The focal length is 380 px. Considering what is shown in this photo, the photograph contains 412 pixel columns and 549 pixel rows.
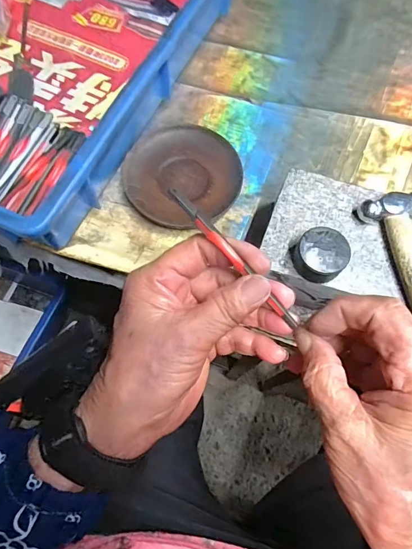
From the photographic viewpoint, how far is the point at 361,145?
41.0cm

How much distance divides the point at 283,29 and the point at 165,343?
44.6 cm

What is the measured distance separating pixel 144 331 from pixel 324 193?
0.20 meters

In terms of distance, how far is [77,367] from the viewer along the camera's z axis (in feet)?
0.71

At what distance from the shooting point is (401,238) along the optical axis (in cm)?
28.6

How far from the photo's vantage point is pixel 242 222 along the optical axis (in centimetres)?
37.3

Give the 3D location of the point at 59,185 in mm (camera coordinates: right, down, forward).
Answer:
(-115, -70, 302)

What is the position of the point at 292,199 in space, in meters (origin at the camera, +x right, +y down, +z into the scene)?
(0.071, -0.061, 0.315)

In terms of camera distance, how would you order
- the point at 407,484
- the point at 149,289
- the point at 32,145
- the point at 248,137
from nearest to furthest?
the point at 407,484, the point at 149,289, the point at 32,145, the point at 248,137

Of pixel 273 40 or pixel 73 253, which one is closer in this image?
pixel 73 253

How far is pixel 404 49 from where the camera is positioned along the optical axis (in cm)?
45.4

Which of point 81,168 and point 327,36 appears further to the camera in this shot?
point 327,36

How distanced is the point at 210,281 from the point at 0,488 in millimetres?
154

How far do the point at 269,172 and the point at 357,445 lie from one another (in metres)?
0.29

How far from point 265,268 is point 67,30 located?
0.42m

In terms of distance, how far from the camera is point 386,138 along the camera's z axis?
41.2cm

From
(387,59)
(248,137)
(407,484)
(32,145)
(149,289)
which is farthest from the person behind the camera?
(387,59)

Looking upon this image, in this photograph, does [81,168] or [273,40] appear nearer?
[81,168]

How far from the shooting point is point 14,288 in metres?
0.58

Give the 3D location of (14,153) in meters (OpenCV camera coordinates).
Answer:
(-0.174, -0.110, 0.350)

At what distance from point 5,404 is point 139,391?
0.09 meters

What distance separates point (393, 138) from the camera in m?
0.41

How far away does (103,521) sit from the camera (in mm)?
300
